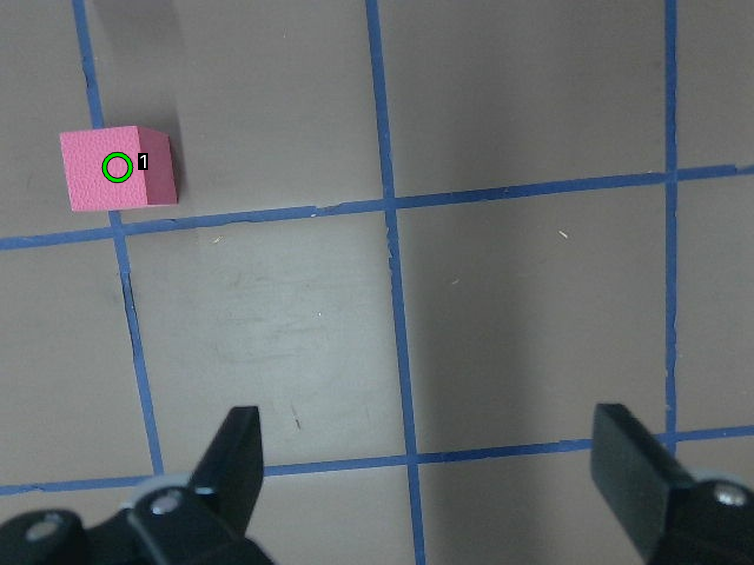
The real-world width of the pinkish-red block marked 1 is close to 8.1 centimetres.
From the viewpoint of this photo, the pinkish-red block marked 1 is 41.2 centimetres away.
